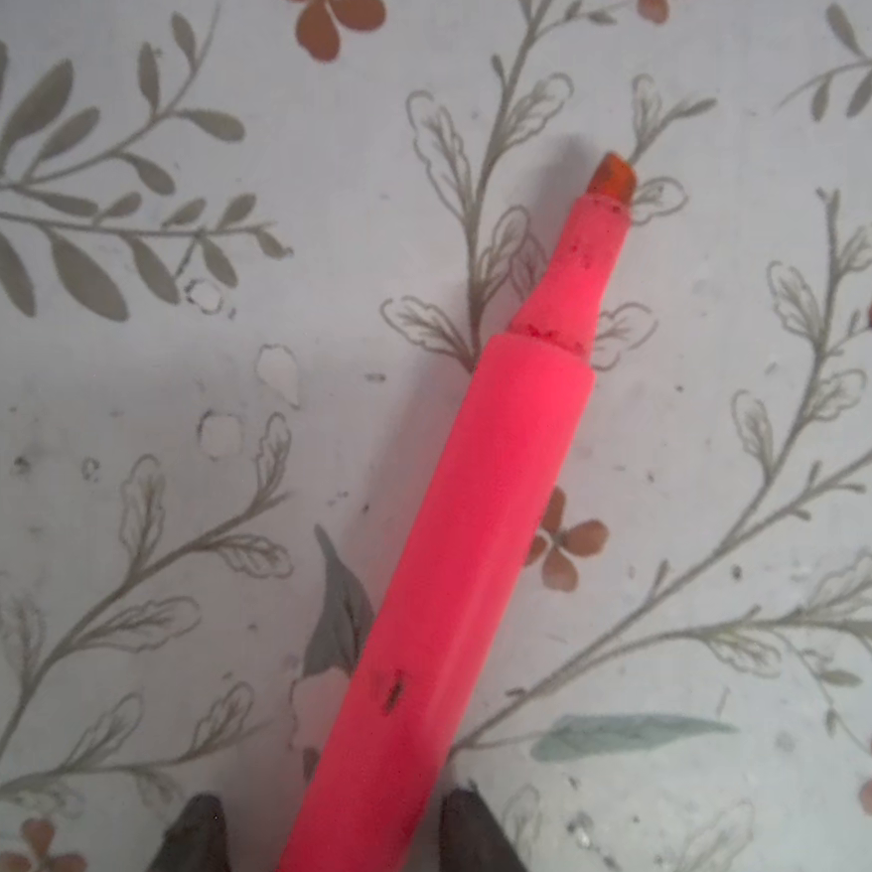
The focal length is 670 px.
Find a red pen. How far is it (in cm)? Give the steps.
Pixel: (428, 644)
Edges: (390, 586), (496, 629)
Size in pixels = sqrt((496 - 390)^2 + (629 - 586)^2) = 114 px
Real size: about 1.5 cm
Depth = focal length * real size / size in pixels = 670 * 1.5 / 114 = 8.8 cm
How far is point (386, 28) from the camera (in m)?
0.09
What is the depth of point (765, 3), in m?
0.09
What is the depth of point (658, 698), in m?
0.10
